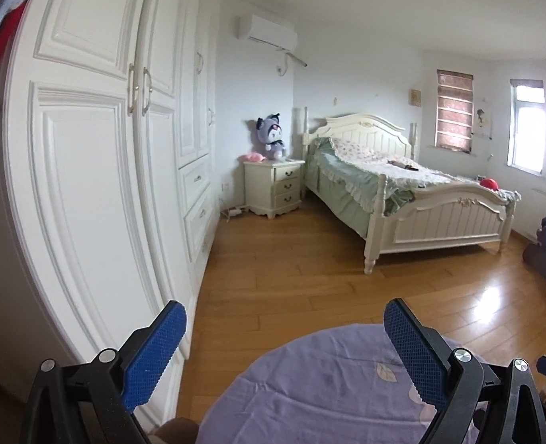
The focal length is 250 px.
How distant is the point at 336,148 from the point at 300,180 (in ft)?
2.205

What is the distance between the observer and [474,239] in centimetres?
167.6

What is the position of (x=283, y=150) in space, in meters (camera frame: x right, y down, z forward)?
(0.120, -0.825, 2.781)

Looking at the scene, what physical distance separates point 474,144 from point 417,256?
263.7 cm

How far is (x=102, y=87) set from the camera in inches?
14.95

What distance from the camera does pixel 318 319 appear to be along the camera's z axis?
3.874 ft

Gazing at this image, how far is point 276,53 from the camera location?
102.00 inches

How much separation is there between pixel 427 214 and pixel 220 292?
1.499 meters

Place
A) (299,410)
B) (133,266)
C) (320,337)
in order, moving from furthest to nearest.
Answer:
(133,266), (320,337), (299,410)

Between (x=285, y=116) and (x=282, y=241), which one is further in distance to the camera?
(x=285, y=116)

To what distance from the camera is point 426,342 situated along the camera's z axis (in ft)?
0.224

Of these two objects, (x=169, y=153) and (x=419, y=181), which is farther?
(x=419, y=181)

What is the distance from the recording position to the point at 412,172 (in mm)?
2200

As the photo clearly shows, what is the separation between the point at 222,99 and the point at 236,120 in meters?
0.292

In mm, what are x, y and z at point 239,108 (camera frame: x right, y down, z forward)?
(-374, -1266, 2537)

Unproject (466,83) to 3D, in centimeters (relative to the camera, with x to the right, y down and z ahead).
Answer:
(300.6, -227.6, 252.5)

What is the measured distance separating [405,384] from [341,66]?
12.080 ft

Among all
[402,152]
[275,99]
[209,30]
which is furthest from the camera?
[402,152]

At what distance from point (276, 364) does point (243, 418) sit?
0.372ft

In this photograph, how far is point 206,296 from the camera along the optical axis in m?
1.370

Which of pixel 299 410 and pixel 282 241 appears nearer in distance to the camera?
pixel 299 410

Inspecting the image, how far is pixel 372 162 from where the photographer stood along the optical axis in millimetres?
2862

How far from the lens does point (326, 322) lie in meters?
1.160
